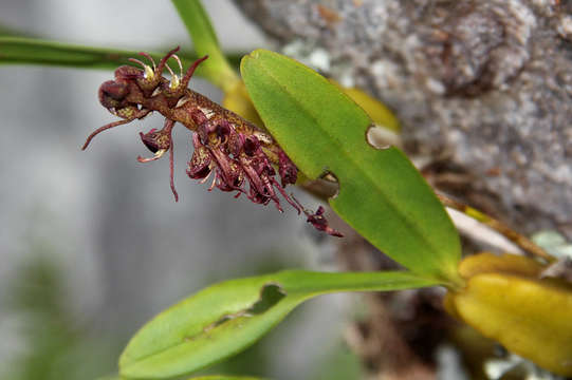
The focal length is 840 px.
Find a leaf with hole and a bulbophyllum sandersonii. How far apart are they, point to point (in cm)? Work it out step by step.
Leaf with hole: at (353, 164), depth ≈ 14.1 cm
Bulbophyllum sandersonii: at (209, 138), depth ≈ 13.4 cm
Gap across the image ≈ 2.4 cm
Depth gap = 14.1 - 13.4 = 0.7 cm
Total distance = √(gap across the image² + depth gap²) = √(2.4² + 0.7²) = 2.5 cm
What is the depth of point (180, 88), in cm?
13.3
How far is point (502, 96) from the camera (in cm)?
16.0
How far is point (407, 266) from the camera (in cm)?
14.9
